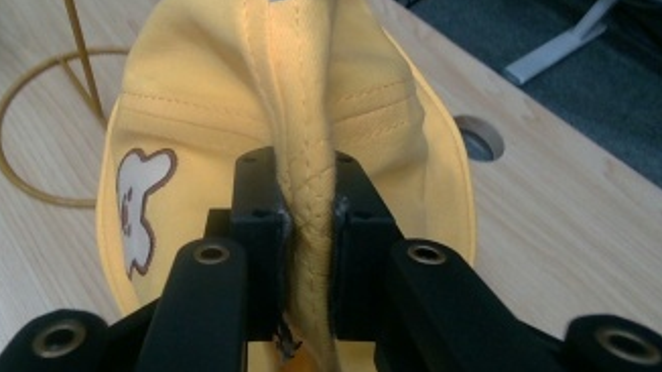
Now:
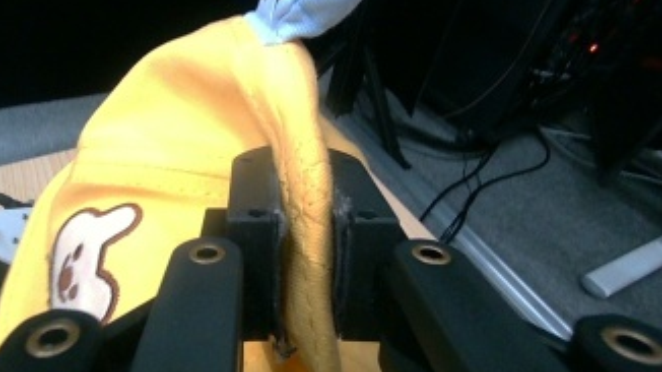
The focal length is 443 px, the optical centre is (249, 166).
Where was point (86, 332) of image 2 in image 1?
on the gripper
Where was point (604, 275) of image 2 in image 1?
[520, 66]
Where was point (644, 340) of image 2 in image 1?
on the gripper
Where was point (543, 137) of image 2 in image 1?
out of view
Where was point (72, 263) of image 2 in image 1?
moved
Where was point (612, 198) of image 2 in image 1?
[531, 1]
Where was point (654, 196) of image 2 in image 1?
out of view
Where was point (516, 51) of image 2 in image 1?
out of view
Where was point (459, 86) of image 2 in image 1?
out of view
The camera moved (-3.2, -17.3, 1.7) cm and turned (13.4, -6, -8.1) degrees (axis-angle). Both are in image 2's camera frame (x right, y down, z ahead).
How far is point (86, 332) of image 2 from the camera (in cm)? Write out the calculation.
Match in image 1: it moves with the camera, so can't triangulate
Depth by eye ≈ 5.8 cm
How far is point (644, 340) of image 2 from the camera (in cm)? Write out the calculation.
Match in image 1: it moves with the camera, so can't triangulate
Depth by eye ≈ 5.5 cm
